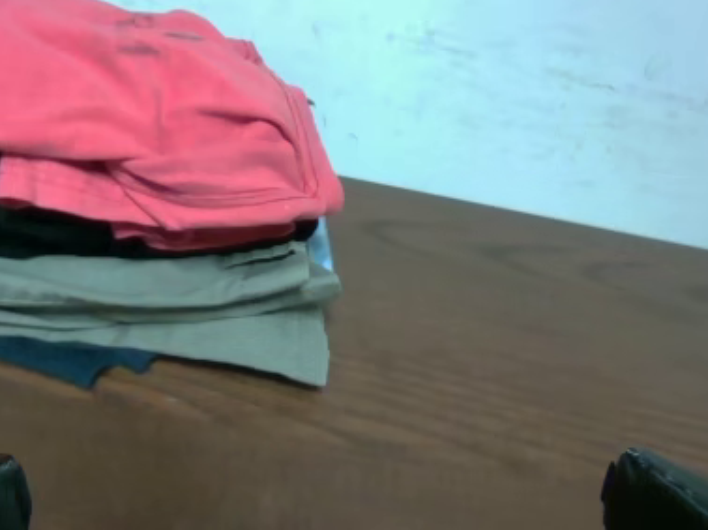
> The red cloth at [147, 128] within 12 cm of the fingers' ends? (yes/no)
no
